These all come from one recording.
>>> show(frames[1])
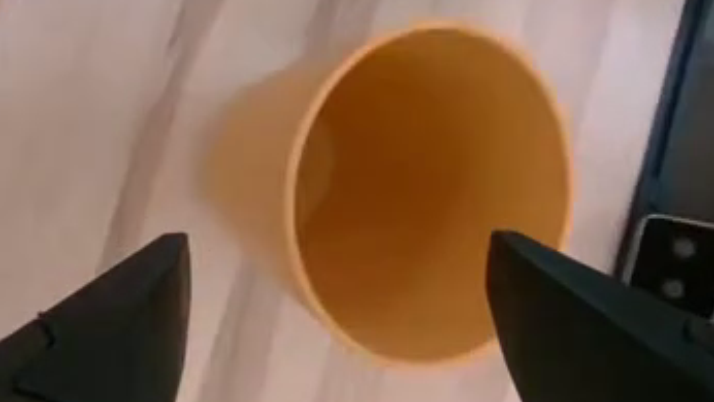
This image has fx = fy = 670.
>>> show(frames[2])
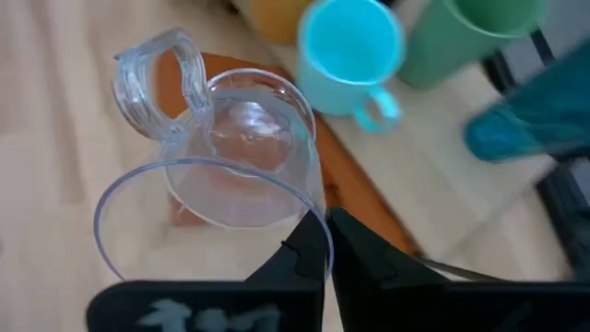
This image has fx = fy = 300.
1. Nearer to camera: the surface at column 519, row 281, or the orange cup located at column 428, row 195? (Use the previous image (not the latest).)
the surface at column 519, row 281
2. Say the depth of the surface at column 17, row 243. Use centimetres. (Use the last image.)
32.0 cm
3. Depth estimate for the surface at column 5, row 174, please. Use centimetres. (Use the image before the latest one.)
19.8 cm
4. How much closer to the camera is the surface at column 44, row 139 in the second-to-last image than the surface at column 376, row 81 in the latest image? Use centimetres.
4.1 cm
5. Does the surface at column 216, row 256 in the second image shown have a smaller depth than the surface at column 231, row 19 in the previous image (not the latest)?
no
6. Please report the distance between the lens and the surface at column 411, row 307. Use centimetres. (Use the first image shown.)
17.8 cm
